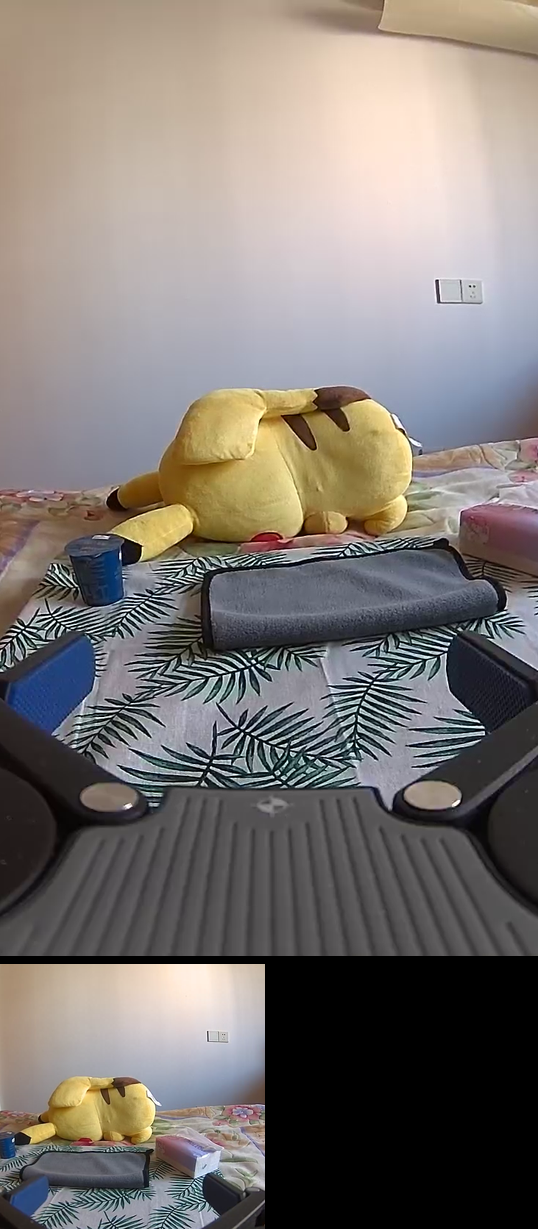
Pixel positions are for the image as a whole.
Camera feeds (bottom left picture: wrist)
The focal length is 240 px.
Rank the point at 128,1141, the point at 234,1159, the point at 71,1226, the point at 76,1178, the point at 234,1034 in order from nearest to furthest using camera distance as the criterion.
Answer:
the point at 71,1226 < the point at 76,1178 < the point at 234,1159 < the point at 128,1141 < the point at 234,1034

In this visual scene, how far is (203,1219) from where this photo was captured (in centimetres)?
34.0

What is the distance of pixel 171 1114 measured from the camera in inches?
39.18

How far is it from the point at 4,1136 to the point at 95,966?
152.8 cm

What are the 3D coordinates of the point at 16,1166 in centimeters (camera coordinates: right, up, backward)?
(-29.9, -17.4, -53.2)

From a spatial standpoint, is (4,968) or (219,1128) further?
(4,968)

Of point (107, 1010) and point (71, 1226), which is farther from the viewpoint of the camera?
point (107, 1010)

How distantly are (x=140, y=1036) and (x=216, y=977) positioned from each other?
0.769m

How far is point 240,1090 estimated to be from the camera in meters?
1.685

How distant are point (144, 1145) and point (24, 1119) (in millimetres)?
585

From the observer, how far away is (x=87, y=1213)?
0.362 meters

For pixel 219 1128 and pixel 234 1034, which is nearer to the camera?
pixel 219 1128

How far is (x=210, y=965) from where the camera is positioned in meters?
1.536

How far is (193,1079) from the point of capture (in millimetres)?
1713

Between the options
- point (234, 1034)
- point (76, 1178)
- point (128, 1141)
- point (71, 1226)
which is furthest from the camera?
point (234, 1034)

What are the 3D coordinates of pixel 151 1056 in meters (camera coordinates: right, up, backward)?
(0.140, 0.298, -1.712)

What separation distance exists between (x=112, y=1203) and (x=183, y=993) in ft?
5.264

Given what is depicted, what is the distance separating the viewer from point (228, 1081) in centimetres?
168.5

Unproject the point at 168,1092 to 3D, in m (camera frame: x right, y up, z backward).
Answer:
(0.270, 0.031, -1.749)

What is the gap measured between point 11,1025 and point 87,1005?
67.9 centimetres

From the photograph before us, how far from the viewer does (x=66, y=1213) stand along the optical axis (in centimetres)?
35.7

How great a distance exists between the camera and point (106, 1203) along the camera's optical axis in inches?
15.43

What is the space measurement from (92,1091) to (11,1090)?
1403mm
